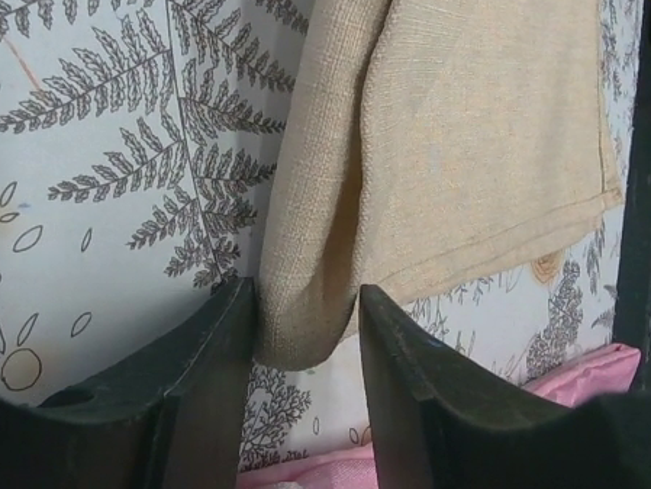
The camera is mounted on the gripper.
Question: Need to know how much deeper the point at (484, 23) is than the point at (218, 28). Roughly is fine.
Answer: 7 centimetres.

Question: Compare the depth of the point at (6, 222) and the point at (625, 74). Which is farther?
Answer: The point at (625, 74).

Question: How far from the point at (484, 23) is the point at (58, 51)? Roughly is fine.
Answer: 16 centimetres.

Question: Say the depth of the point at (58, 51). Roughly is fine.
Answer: 11 centimetres.

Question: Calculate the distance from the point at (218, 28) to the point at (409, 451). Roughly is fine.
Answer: 11 centimetres.

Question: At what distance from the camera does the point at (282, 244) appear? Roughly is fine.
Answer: 14 centimetres.

